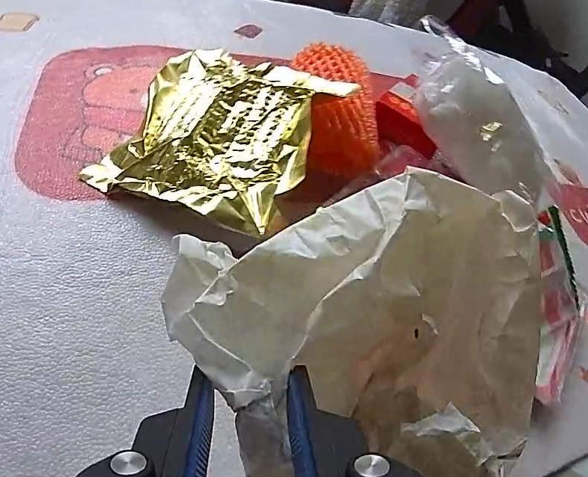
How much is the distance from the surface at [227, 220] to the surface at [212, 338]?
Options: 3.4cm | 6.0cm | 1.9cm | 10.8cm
10.8cm
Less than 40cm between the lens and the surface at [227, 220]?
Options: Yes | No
Yes
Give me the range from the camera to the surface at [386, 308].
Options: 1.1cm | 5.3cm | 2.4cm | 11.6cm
11.6cm
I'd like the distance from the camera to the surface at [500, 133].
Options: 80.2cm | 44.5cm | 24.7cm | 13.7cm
24.7cm
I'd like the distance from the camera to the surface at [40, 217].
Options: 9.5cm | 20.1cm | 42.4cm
20.1cm
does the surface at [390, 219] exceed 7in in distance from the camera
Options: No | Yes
No
